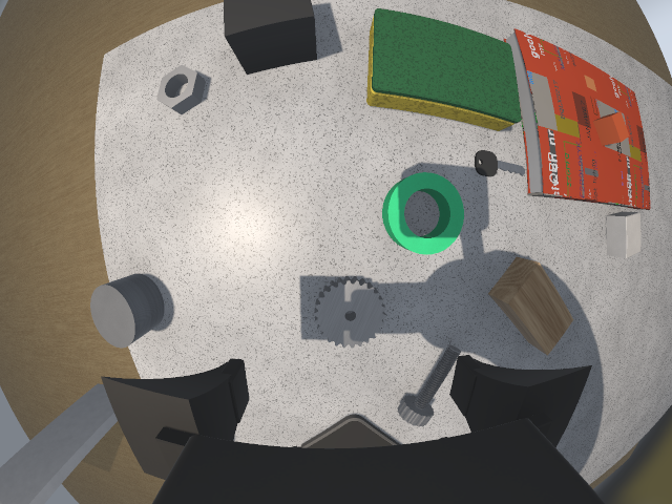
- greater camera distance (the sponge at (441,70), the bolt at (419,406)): the bolt
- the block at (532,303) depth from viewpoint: 16.8 cm
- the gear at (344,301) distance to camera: 17.8 cm
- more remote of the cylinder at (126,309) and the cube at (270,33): the cylinder
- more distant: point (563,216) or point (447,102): point (563,216)
